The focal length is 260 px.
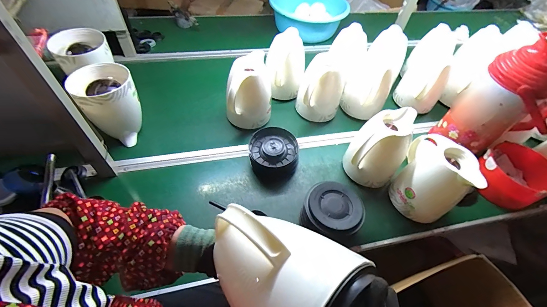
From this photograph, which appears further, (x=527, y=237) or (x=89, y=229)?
(x=527, y=237)

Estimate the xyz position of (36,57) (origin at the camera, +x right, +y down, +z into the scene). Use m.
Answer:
(-0.378, -0.153, 0.410)

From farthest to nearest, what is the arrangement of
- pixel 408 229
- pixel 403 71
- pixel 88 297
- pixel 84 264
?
pixel 403 71
pixel 408 229
pixel 84 264
pixel 88 297

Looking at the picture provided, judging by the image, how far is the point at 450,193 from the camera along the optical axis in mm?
580

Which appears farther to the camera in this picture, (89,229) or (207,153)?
(207,153)

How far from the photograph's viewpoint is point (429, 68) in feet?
3.354

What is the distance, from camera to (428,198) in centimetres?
61.1

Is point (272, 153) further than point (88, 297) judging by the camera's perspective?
Yes

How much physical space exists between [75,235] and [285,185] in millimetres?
460

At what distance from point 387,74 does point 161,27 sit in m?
0.699

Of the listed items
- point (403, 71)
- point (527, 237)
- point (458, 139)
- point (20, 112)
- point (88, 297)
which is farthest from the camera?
point (527, 237)

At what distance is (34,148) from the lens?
55.6 cm

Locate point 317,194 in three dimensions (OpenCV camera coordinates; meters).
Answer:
(0.103, 0.096, 0.600)

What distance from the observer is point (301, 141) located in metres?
0.786

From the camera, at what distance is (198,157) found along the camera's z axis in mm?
705

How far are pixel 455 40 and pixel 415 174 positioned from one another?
682mm

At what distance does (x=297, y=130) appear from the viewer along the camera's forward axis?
2.869 feet

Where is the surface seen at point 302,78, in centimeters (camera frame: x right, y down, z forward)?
(9.2, -23.5, 80.8)

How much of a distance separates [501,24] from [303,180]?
1.603m

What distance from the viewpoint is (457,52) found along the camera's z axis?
1.012m

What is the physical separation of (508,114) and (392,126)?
0.317 metres

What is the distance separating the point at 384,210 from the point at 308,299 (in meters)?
0.512

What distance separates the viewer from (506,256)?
101.5cm
